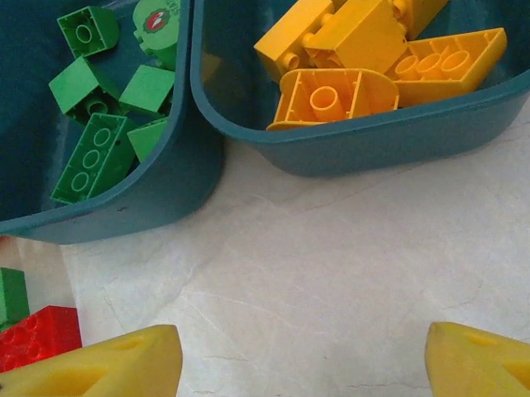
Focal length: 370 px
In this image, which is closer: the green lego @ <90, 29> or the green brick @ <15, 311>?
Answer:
the green brick
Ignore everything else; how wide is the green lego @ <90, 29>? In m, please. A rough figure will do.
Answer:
~0.04 m
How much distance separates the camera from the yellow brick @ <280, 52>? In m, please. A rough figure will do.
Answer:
~0.20 m
